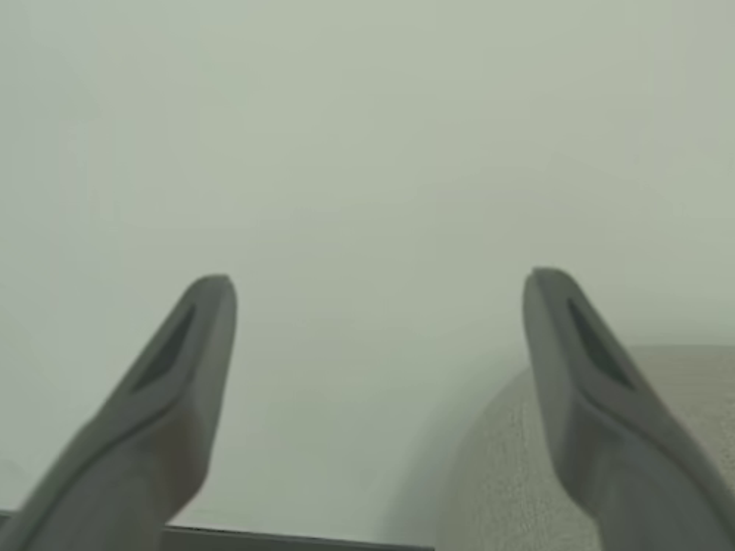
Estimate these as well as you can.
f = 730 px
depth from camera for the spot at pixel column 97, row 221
52.2 cm.
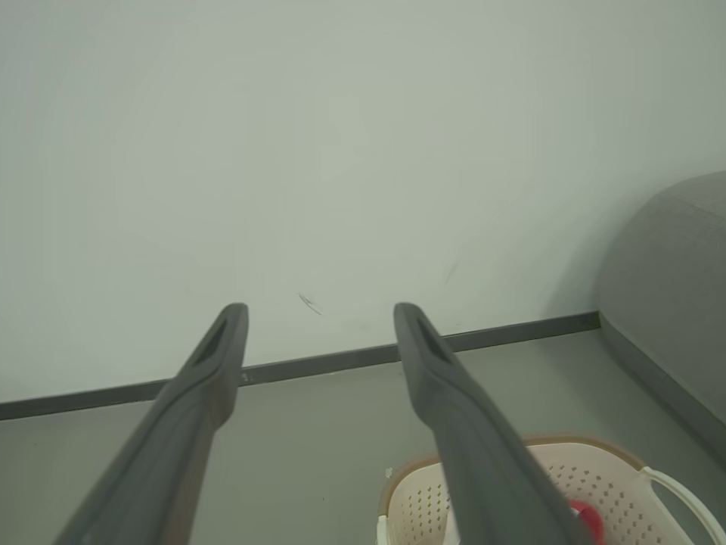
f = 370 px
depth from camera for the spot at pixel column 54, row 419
61.3 cm.
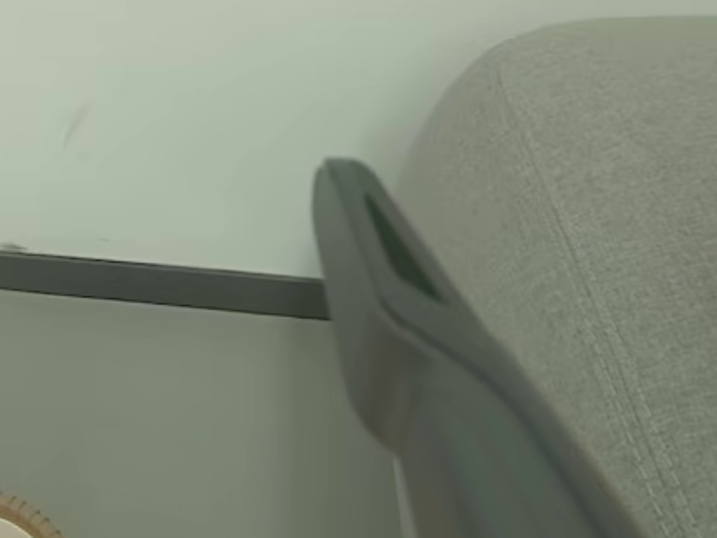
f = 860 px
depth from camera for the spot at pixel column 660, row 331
33.3 cm.
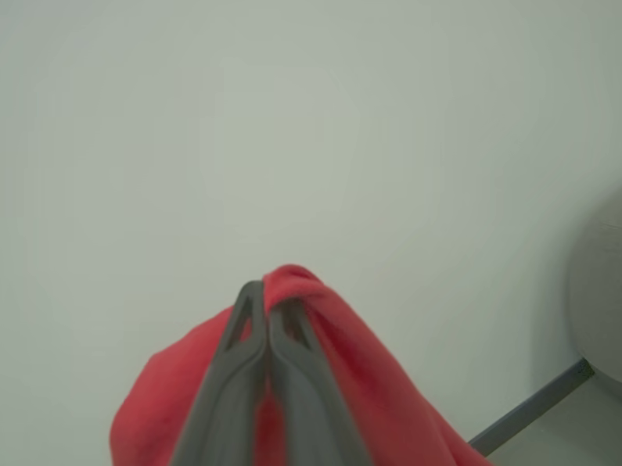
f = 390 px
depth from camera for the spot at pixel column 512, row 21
48.3 cm.
